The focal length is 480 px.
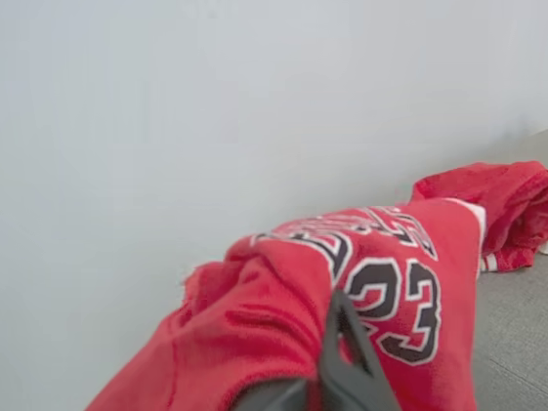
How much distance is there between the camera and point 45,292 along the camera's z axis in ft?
1.627

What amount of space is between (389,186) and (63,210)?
0.595 metres

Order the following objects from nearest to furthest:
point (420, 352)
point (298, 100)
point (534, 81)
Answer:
point (420, 352), point (298, 100), point (534, 81)

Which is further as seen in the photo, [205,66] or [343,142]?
[343,142]

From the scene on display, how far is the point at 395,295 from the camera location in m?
0.114

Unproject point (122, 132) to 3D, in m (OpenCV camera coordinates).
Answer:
(-0.150, -0.072, 0.499)

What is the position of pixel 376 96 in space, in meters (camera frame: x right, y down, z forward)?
(0.162, -0.170, 0.766)

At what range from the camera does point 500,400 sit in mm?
409

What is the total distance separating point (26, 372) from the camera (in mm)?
510

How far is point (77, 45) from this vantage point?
0.442 m

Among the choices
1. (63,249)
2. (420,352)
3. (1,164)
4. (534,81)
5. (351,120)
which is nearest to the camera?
(420,352)

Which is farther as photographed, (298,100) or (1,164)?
(298,100)

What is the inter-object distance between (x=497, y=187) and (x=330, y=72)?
301 mm

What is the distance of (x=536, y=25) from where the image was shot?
107.4 cm

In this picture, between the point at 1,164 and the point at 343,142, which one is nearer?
the point at 1,164

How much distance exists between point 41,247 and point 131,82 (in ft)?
0.604

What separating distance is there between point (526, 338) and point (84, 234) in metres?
0.456

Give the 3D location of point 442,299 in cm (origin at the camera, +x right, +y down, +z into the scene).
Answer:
(4.5, 2.5, 12.3)

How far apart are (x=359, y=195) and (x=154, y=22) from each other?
473 millimetres

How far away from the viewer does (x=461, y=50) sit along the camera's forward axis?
886mm

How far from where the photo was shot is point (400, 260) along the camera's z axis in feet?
0.384

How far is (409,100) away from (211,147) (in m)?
0.410

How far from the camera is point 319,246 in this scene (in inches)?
4.23
